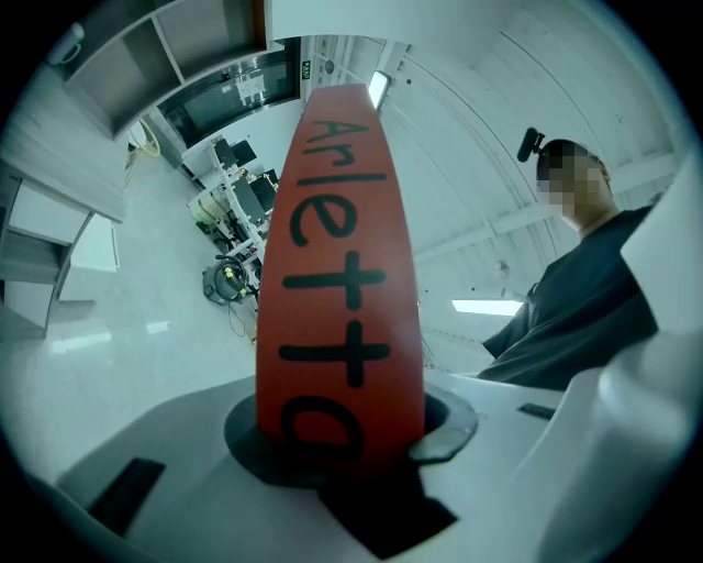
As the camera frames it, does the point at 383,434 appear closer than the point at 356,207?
Yes

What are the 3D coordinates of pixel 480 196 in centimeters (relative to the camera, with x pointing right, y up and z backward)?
(143.3, 94.9, -143.9)

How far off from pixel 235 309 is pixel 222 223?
6.415 feet

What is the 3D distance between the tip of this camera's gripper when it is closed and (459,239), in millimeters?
2277

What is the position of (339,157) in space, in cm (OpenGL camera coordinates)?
(-0.6, 6.8, -7.8)

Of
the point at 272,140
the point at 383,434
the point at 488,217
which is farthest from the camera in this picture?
the point at 272,140

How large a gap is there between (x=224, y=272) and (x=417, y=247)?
117.25 inches

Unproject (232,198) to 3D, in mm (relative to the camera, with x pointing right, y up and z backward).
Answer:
(-1713, 1209, -1952)

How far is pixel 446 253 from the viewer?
91.74 inches

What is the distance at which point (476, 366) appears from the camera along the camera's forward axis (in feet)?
9.551

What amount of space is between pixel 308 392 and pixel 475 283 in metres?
2.782

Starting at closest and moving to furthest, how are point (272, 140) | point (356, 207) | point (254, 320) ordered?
point (356, 207) → point (254, 320) → point (272, 140)

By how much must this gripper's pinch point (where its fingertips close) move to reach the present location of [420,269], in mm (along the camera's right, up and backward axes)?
(1371, 293, -3047)

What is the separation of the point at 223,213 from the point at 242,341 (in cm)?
218.5

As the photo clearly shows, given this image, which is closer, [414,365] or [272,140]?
[414,365]

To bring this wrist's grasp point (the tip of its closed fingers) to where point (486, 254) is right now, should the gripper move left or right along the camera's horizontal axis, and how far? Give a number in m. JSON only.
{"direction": "right", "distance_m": 1.695}

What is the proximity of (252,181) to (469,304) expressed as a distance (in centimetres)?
360.1

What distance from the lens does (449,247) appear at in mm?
2066

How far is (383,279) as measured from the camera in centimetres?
6.1

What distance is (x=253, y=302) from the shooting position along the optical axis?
2.683 metres

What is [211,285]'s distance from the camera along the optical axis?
5.011 feet

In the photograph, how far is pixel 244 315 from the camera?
7.219 feet

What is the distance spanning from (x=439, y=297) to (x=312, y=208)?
11.557 ft

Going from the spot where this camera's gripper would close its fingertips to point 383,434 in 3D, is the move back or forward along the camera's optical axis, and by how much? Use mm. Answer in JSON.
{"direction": "back", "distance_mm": 62}

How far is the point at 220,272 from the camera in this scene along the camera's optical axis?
158.1 cm

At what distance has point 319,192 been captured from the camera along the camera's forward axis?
2.87 inches

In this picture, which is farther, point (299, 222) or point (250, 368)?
point (250, 368)
